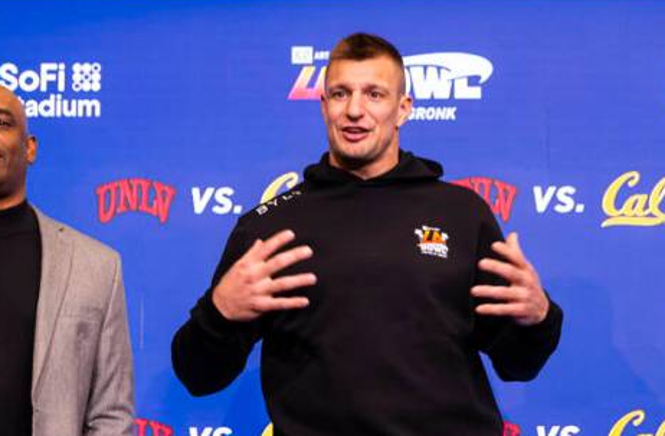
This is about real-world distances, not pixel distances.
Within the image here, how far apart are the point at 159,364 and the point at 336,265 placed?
6.10ft

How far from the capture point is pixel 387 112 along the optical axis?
380cm

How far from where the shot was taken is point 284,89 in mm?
5497

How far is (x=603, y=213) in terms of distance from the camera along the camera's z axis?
5.39m

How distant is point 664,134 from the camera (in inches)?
213

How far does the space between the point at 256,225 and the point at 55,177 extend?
5.91 feet

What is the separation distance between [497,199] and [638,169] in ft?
1.56

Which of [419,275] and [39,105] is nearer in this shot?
[419,275]

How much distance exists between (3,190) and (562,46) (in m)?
2.18

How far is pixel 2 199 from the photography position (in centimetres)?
404

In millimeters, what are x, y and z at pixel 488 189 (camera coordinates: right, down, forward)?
(513, -95, 5404)

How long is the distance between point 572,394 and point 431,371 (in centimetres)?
187

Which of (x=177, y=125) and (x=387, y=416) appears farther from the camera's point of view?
(x=177, y=125)

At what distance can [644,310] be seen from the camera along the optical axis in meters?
5.34

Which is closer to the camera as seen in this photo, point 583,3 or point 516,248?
point 516,248

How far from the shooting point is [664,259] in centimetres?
536

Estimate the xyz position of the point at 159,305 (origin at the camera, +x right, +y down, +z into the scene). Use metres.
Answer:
(-0.57, 0.29, 5.41)

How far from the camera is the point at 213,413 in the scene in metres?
5.34

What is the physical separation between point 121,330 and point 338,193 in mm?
669

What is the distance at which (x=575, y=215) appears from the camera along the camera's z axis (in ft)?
17.7

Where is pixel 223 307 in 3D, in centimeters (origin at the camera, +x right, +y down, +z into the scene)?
(-23, 19, 351)
